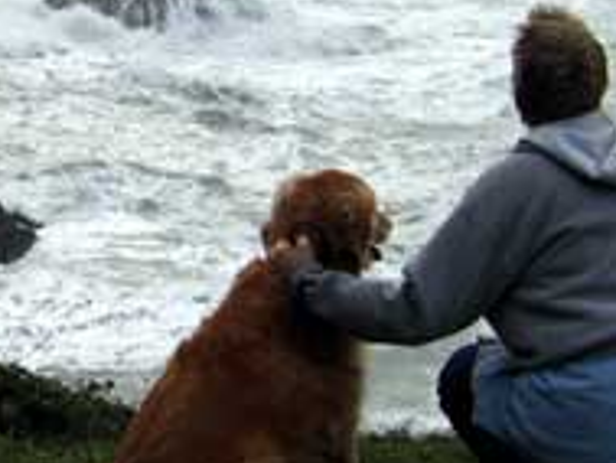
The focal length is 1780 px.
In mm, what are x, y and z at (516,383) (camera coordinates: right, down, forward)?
(600, 439, 5388)

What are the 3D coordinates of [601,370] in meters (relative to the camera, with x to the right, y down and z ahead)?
(0.81, 0.38, 5.20)

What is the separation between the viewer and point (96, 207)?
607 inches

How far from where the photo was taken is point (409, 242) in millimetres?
14710

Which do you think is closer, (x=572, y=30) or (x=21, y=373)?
(x=572, y=30)

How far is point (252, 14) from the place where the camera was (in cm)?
2588

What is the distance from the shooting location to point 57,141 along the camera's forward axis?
18.0 meters

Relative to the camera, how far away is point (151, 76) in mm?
21807

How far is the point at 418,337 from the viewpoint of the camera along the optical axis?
509 centimetres

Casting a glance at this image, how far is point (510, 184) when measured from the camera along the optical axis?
16.6 feet

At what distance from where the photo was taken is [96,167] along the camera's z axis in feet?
54.7

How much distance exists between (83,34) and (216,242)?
1092cm

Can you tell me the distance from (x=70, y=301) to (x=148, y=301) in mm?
565

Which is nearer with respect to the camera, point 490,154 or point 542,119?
point 542,119

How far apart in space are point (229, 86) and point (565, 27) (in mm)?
16528

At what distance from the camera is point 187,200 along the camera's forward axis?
52.1ft

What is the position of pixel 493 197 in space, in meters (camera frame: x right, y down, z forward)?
(0.51, -0.10, 5.07)

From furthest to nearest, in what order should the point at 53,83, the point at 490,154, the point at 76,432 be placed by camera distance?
the point at 53,83
the point at 490,154
the point at 76,432

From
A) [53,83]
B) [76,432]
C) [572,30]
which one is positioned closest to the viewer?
[572,30]

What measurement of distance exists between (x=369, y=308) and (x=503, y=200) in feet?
1.56

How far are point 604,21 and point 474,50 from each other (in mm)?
3976

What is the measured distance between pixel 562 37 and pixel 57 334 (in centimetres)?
754
